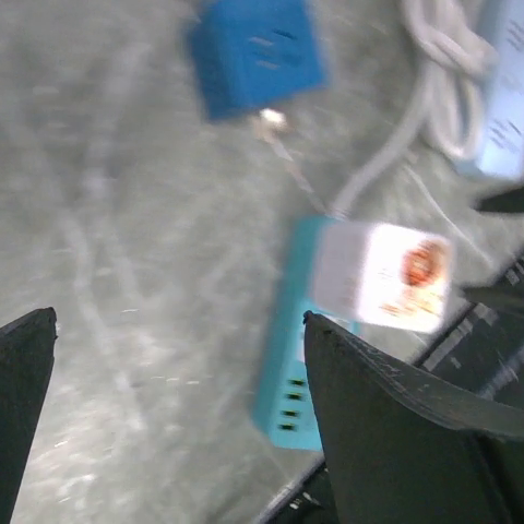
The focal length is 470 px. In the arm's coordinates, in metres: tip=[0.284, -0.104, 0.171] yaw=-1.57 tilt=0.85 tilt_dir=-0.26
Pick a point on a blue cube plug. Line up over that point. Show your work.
Blue cube plug: pixel (254, 54)
Where the gripper would land: (118, 274)
Offset right in the image ~ 0.065 m
Offset up in the image ~ 0.123 m
Image right, in the arm's axes = (cos(yaw), sin(yaw)) = (cos(-1.57), sin(-1.57)) = (0.001, -1.000)
Image up, in the arm's axes = (-sin(yaw), cos(yaw)) = (1.000, 0.001)
Move = offset right * image right + offset up * image up = 0.065 * (0.001, -1.000) + 0.123 * (1.000, 0.001) = (0.123, -0.065) m
New position = tip + move = (0.284, -0.104) + (0.123, -0.065) = (0.407, -0.169) m
Distance to move = sqrt(0.123**2 + (-0.065)**2) = 0.139 m
Lined up to begin with (within 0.02 m)? 0.139 >= 0.02, so no
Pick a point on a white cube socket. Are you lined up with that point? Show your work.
White cube socket: pixel (383, 264)
Where the gripper would land: (118, 274)
Offset right in the image ~ 0.132 m
Offset up in the image ~ 0.011 m
Image right, in the arm's axes = (cos(yaw), sin(yaw)) = (cos(-1.57), sin(-1.57)) = (0.001, -1.000)
Image up, in the arm's axes = (-sin(yaw), cos(yaw)) = (1.000, 0.001)
Move = offset right * image right + offset up * image up = 0.132 * (0.001, -1.000) + 0.011 * (1.000, 0.001) = (0.011, -0.132) m
New position = tip + move = (0.284, -0.104) + (0.011, -0.132) = (0.295, -0.236) m
Distance to move = sqrt(0.011**2 + (-0.132)**2) = 0.132 m
Lined up (within 0.02 m)? 0.132 >= 0.02, so no
